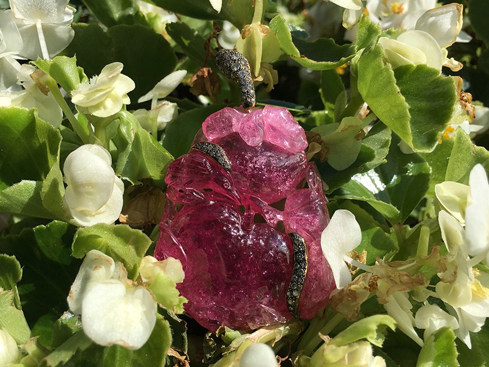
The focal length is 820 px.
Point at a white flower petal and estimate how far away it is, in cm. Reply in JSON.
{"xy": [340, 244], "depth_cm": 17.2}
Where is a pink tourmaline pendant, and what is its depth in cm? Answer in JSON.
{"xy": [248, 221], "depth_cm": 17.6}
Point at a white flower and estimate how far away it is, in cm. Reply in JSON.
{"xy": [112, 303], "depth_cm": 15.3}
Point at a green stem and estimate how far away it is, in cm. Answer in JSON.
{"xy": [66, 110], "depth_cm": 18.8}
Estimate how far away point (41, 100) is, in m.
0.20
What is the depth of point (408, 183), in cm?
22.0
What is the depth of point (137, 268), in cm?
16.5
